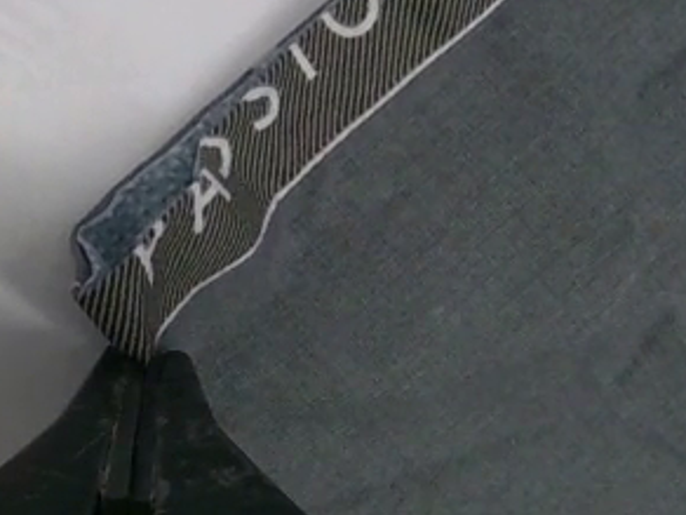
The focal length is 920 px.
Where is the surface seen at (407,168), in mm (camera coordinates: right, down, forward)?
(11, -15, 163)

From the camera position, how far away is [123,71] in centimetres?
14.8

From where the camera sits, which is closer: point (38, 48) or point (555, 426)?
point (38, 48)

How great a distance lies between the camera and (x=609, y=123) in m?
0.18

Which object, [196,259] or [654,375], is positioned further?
[654,375]

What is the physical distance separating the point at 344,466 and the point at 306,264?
35mm

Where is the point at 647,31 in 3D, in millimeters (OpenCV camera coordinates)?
(55, -42, 182)

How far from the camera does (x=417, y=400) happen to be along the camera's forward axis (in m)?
0.16

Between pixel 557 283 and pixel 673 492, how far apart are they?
0.165 ft

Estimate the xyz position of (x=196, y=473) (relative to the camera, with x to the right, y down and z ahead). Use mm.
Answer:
(-15, 22, 92)

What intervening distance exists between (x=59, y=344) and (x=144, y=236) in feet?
0.07

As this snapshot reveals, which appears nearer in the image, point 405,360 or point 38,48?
point 38,48

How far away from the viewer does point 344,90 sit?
0.521ft

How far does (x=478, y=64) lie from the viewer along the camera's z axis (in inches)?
6.64

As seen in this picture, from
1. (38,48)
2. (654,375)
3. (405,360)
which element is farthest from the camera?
(654,375)

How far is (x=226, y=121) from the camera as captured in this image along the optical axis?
0.492ft

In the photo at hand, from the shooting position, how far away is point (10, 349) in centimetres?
13.8

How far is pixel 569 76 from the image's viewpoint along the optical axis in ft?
0.58

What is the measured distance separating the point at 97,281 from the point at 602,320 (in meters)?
0.10

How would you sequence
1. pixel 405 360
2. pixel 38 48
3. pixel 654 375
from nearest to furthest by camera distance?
pixel 38 48 < pixel 405 360 < pixel 654 375

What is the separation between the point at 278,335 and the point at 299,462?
0.071ft

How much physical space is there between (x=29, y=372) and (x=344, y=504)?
2.29 inches

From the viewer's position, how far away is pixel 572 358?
178 millimetres
